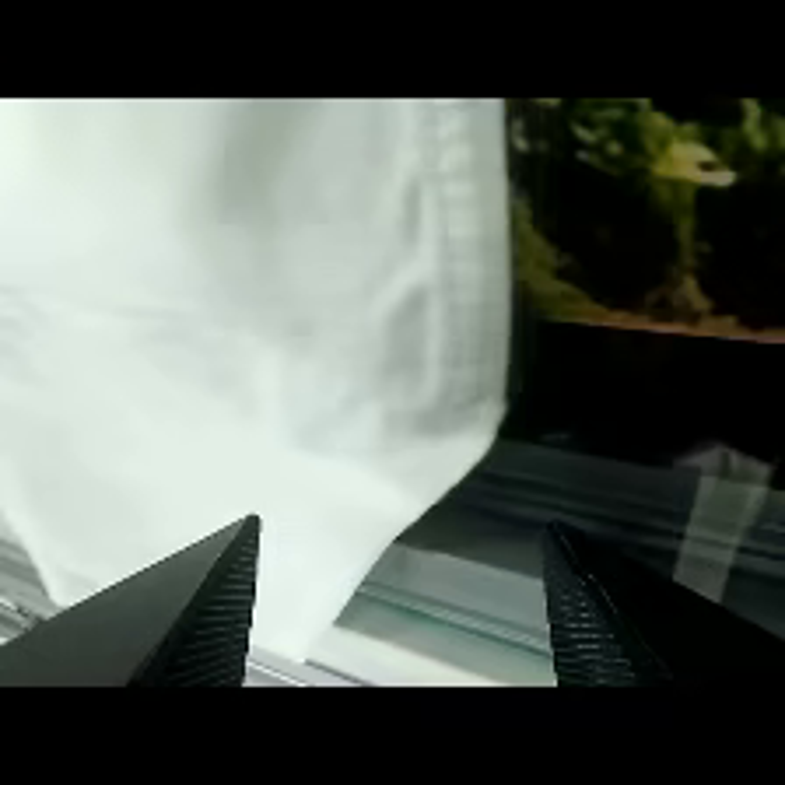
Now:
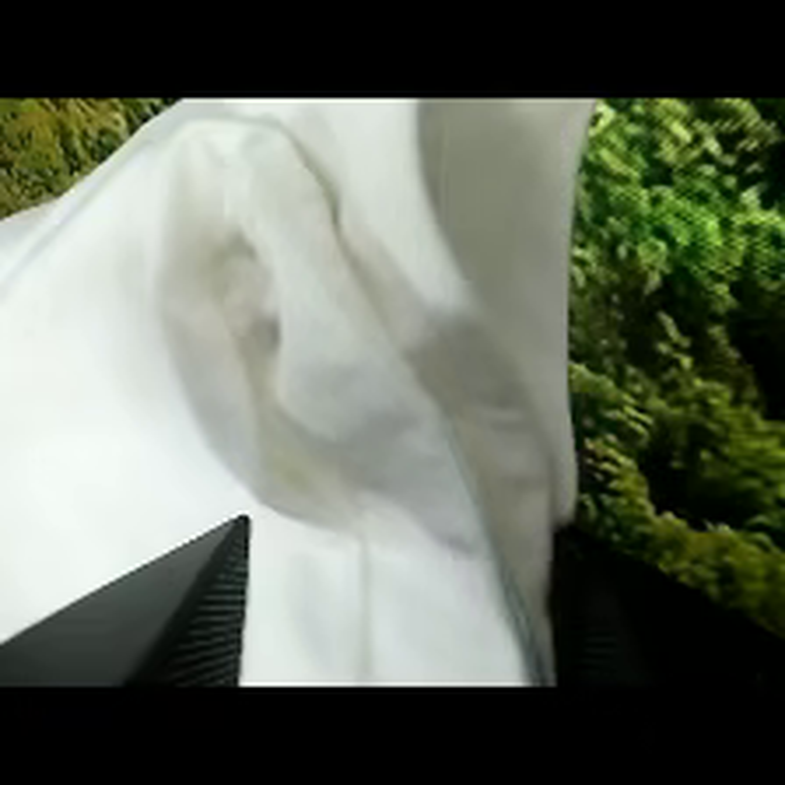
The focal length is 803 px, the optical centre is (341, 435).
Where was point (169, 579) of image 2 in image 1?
on the gripper
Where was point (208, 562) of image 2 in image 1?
on the gripper
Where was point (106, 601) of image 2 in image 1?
on the gripper
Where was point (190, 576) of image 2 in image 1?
on the gripper
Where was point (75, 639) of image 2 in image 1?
on the gripper
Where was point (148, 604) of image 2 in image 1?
on the gripper
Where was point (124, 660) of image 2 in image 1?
on the gripper
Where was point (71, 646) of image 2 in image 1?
on the gripper
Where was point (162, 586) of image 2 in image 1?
on the gripper
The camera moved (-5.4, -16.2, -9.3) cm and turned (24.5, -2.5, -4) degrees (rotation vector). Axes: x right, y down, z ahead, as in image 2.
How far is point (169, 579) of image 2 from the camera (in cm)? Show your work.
Match in image 1: it moves with the camera, so can't triangulate
Estimated depth ≈ 14.0 cm
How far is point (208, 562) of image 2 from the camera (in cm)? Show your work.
Match in image 1: it moves with the camera, so can't triangulate
Estimated depth ≈ 14.8 cm
